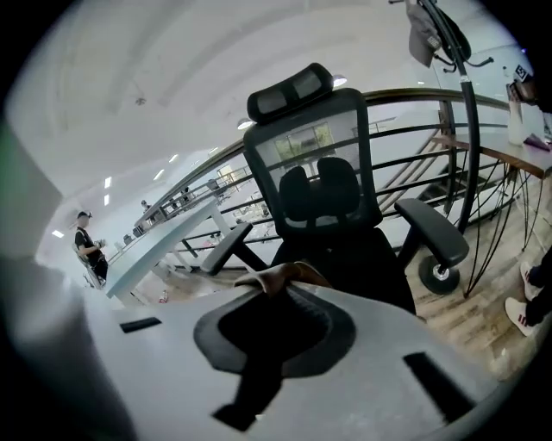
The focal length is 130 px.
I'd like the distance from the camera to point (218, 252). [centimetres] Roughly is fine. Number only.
37
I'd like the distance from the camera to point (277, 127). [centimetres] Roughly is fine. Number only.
46
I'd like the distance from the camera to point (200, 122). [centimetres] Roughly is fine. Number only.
327
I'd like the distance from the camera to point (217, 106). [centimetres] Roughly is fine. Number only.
324
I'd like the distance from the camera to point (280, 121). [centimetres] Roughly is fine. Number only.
45
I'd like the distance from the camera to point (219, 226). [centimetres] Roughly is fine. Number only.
88
